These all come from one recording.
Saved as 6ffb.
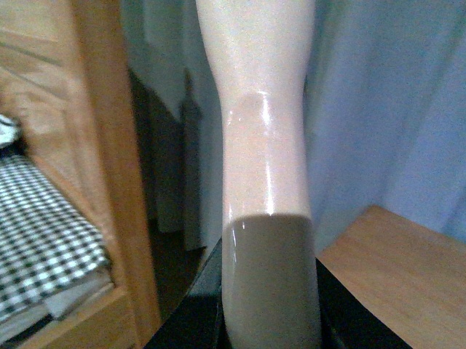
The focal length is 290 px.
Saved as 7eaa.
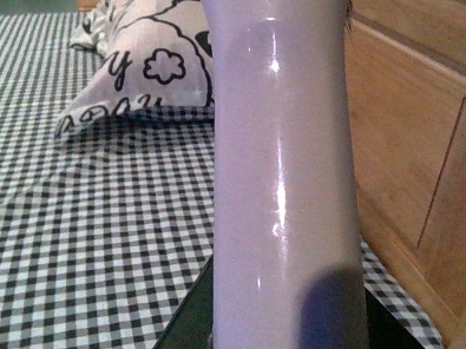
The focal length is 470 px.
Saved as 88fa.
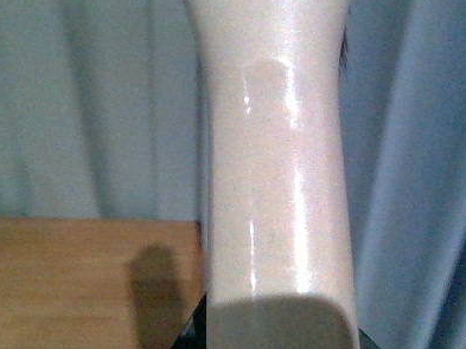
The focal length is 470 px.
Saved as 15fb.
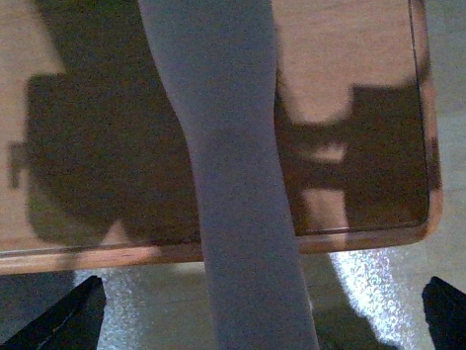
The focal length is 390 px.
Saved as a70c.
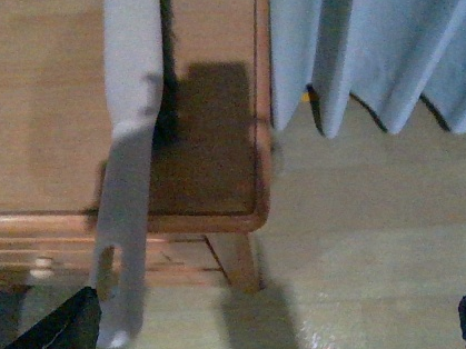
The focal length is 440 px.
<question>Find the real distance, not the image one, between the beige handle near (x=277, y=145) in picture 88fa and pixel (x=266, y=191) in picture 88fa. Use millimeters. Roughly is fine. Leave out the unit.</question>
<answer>8</answer>
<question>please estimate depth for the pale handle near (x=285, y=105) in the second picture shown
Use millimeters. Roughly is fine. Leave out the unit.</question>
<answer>75</answer>
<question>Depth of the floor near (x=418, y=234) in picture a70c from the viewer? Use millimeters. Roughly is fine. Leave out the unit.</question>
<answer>777</answer>
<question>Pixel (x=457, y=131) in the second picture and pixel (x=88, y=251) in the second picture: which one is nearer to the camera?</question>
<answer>pixel (x=457, y=131) in the second picture</answer>
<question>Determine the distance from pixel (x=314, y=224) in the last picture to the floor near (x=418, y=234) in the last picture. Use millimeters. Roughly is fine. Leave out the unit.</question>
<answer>185</answer>
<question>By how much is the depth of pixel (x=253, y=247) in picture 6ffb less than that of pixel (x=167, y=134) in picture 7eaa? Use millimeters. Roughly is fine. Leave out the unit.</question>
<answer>739</answer>
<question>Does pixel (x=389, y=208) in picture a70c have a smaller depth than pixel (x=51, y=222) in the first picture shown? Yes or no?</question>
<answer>no</answer>
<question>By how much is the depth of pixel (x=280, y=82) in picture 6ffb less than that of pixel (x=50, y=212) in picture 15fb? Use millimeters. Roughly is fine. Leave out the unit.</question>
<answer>83</answer>
